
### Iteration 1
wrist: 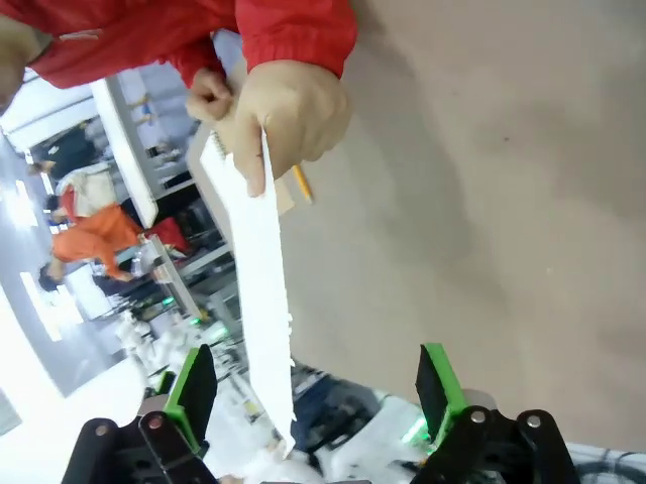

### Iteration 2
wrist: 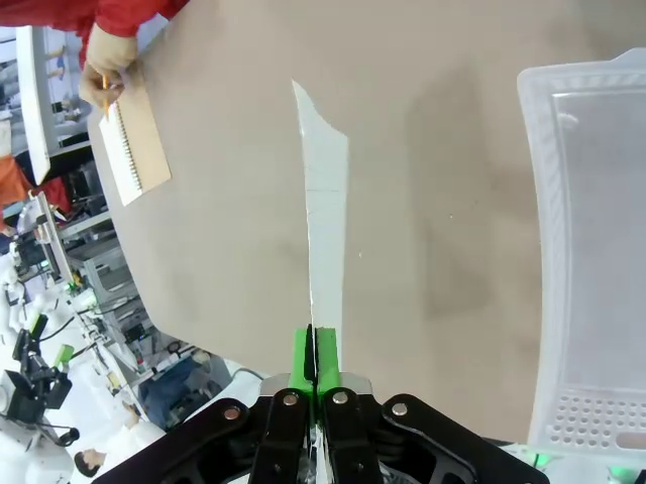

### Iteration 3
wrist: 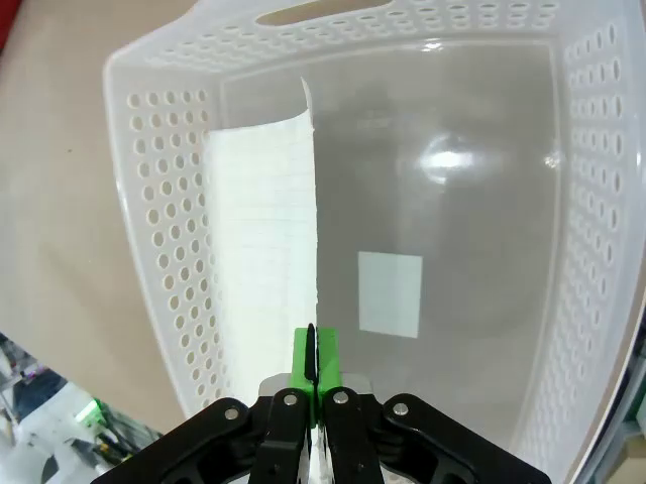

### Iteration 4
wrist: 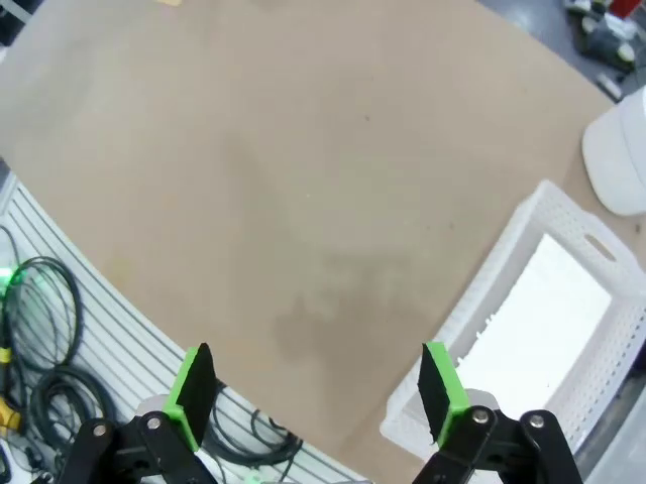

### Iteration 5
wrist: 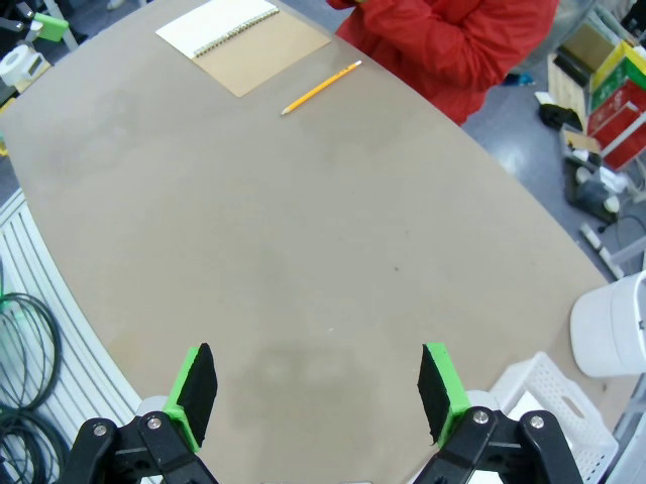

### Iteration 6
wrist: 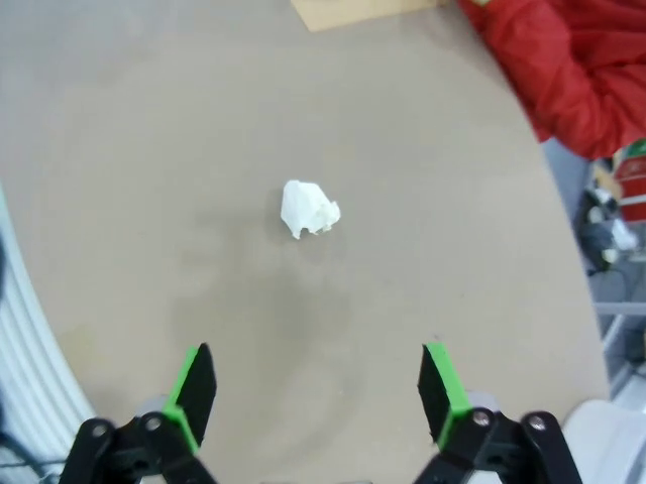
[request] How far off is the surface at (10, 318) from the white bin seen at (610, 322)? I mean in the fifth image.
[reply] 99.1 cm.
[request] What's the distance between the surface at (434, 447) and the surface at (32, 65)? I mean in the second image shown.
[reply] 215.6 cm.
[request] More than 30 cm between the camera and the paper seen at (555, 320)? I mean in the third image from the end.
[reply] Yes.
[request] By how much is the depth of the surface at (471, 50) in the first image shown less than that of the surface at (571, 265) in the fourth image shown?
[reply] 13.6 cm.
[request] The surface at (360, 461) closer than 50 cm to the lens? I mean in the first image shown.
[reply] No.
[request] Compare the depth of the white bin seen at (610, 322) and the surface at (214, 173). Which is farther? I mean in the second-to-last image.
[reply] The surface at (214, 173).
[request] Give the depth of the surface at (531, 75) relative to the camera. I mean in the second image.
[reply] 15.6 cm.
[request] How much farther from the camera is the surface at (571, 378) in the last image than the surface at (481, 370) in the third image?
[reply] 21.6 cm.
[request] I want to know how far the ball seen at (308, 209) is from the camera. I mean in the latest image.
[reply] 30.0 cm.
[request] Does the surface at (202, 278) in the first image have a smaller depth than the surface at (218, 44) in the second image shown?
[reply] No.
